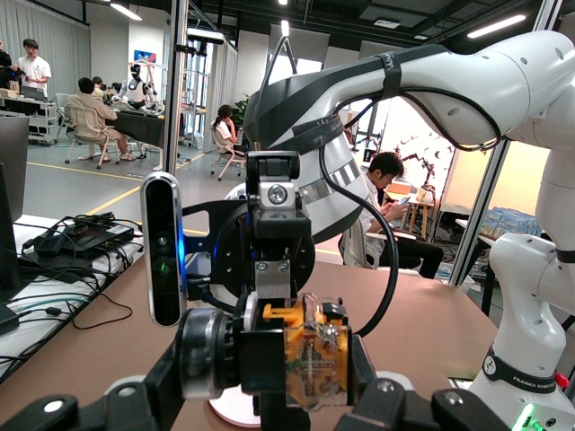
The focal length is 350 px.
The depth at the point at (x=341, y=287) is 50.5 inches.
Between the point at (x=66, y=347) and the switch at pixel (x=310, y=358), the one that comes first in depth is the switch at pixel (x=310, y=358).
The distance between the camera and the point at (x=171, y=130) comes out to 50.1 inches.
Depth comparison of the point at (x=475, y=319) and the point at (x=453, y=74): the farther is the point at (x=475, y=319).
